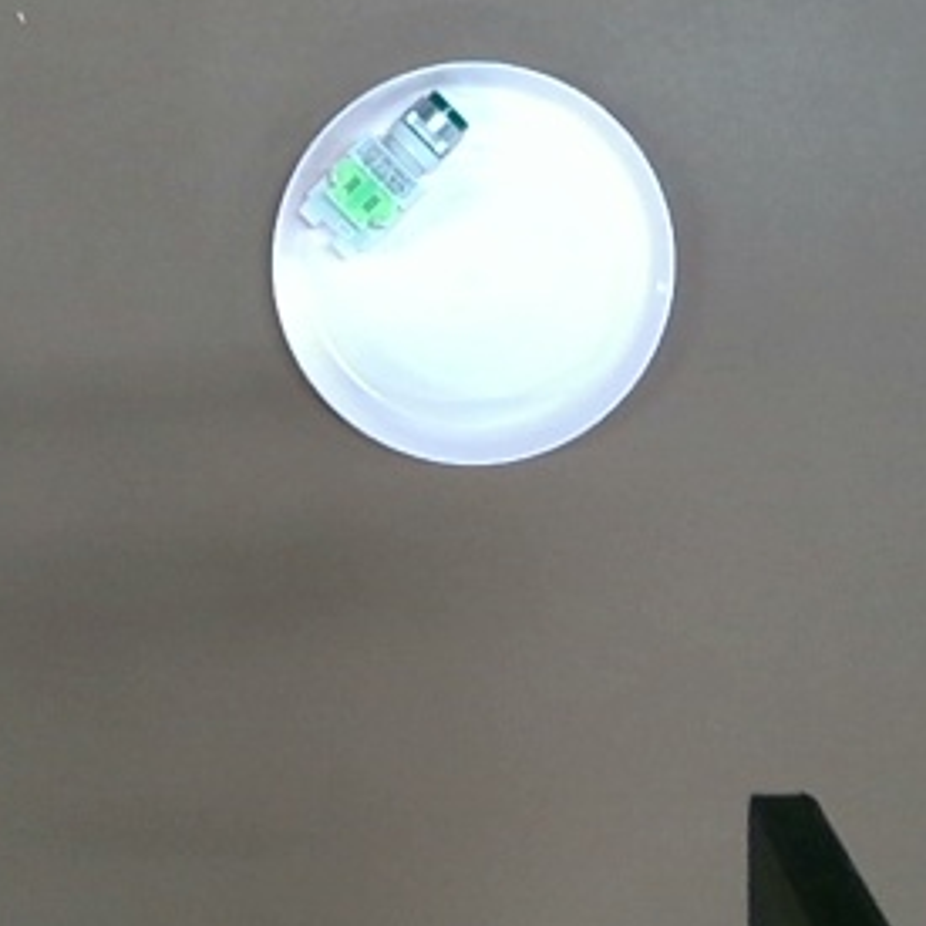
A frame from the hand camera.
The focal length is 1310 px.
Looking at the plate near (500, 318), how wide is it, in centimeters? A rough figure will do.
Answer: 18
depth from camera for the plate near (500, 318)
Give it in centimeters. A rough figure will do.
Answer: 61
